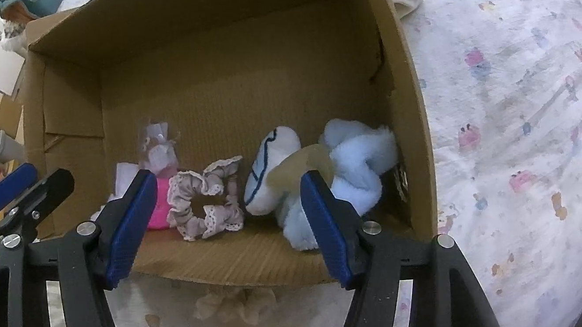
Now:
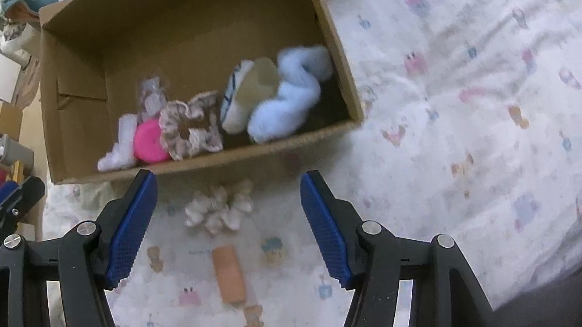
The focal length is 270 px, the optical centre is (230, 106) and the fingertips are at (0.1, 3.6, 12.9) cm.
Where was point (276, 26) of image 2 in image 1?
[320, 78]
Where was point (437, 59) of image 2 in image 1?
[492, 134]
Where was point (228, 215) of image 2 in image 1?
[245, 309]
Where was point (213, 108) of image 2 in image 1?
[234, 176]
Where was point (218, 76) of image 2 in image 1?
[242, 133]
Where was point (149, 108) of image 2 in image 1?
[154, 162]
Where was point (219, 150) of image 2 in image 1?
[239, 231]
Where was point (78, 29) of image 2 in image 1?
[74, 47]
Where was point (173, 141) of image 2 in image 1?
[184, 219]
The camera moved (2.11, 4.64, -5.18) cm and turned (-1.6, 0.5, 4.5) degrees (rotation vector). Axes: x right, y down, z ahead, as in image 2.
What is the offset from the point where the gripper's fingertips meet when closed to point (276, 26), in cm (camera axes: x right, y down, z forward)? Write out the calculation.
Match in image 1: (320, 78)
Lens distortion: small
Corrected for the turn = (320, 78) rotated by (1.6, -0.5, -4.5) degrees = (315, 64)
Parallax in x = 315 - 276 = 39 px
Pixels from centre = 315 - 230 = 85 px
Depth = (focal length * move right - pixels from centre * move ahead) / parallax = (270 * 2.11 - 85 * (-5.18)) / 39 = (569.7 - (-440.3)) / 39 = 1010 / 39 = 25.9 cm
Right of the camera: about 4.6 cm
Down from the camera: about -8.0 cm
Offset = (right, down, depth) - fingertips = (4.6, -8.0, 25.9) - (0.1, 3.6, 12.9) = (4.5, -11.6, 13.0) cm
If I closed now, would that point be between the fingertips? no
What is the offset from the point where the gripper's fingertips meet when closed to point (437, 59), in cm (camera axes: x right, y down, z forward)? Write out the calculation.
Match in image 1: (492, 134)
Lens distortion: too large to triangulate
Depth by eye: about 19.3 cm
Right of the camera: about 19.2 cm
Down from the camera: about -4.4 cm
Offset = (right, down, depth) - fingertips = (19.2, -4.4, 19.3) - (0.1, 3.6, 12.9) = (19.1, -8.0, 6.4) cm
If I closed now, would that point be between the fingertips? no
